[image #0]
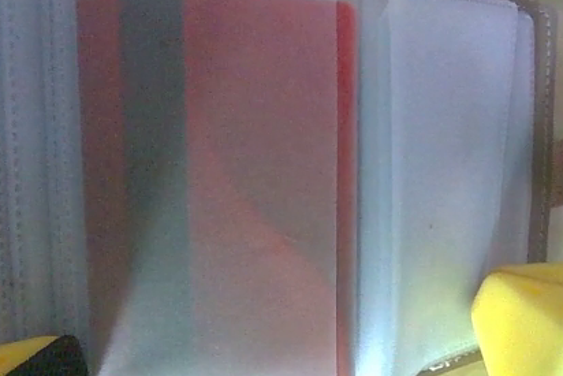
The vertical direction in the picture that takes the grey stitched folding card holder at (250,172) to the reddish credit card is up.
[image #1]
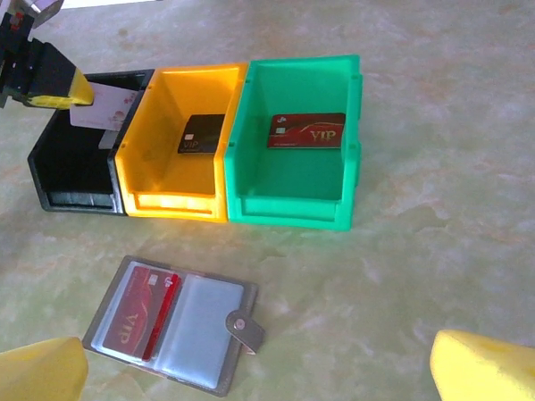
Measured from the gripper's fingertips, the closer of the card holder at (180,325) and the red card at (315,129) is the card holder.
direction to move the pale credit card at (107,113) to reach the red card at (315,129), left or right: right
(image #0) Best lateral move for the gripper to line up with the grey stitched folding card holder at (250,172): left.
